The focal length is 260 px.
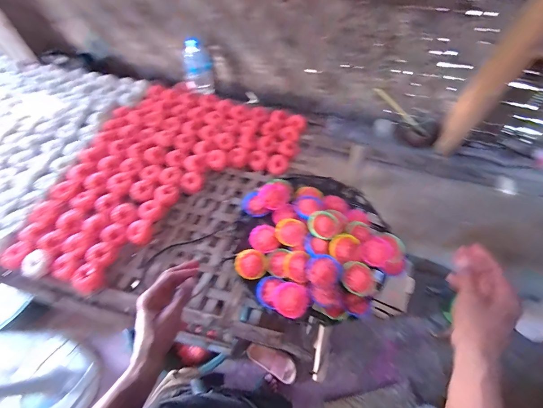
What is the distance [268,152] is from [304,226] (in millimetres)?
243

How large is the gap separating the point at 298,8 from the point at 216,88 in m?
0.383

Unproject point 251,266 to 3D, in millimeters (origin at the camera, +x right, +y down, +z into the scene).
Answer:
(-41, 128, 536)

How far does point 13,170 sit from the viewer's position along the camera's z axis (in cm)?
62.1

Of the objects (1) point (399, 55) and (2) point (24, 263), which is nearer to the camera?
(2) point (24, 263)

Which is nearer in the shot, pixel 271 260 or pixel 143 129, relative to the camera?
pixel 271 260

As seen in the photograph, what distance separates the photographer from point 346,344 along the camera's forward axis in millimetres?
1247

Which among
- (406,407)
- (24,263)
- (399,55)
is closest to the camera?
(24,263)

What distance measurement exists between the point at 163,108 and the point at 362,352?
1339 millimetres

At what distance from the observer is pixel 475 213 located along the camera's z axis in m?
1.032

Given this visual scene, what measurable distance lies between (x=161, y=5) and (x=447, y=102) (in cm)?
91.8

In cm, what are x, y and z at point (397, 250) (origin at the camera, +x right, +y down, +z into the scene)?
(26.3, 9.7, 54.3)

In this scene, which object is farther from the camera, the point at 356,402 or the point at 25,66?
the point at 356,402

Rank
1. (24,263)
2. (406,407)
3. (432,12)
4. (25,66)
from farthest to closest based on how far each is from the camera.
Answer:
(406,407)
(25,66)
(432,12)
(24,263)

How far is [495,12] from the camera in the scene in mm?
598

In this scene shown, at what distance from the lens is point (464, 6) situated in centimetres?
59.6

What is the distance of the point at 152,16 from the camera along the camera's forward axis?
83.8 centimetres

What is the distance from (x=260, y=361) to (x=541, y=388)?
124.3 centimetres

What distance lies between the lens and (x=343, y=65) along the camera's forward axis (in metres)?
0.784

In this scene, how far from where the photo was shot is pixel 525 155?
0.839 meters

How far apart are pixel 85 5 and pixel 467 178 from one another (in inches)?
57.55

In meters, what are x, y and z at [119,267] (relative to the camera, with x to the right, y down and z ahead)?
(-0.321, 0.133, 0.550)

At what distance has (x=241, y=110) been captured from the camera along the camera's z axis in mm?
745
